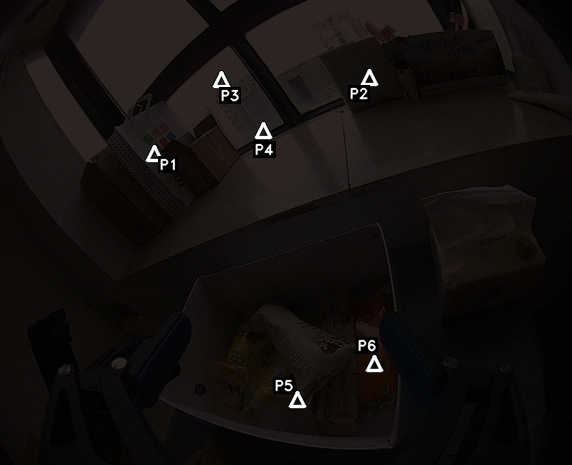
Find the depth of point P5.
Somewhere near 7.5 inches.
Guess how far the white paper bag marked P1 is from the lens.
25.8 inches or so.
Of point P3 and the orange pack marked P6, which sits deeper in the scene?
Point P3 lies farther out.
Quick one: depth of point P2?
17.6 inches from the camera.
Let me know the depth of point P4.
Depth: 32.7 inches.
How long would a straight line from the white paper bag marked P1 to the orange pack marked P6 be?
Looks like 32.5 inches.
